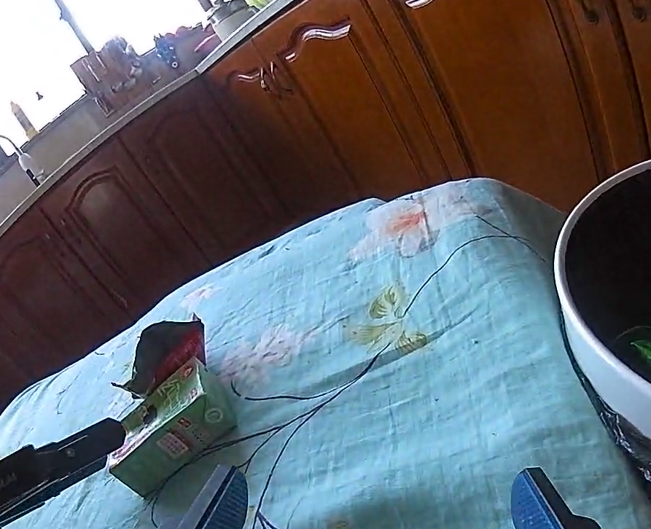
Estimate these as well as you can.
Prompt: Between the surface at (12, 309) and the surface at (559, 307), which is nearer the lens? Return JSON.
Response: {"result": "surface at (559, 307)"}

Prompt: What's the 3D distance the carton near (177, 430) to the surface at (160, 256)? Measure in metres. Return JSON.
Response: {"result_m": 1.38}

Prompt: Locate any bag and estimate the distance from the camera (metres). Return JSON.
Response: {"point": [170, 350], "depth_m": 0.29}

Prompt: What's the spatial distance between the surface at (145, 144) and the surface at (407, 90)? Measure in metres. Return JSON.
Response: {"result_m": 0.97}

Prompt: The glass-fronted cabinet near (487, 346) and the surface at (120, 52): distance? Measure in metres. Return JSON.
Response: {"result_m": null}

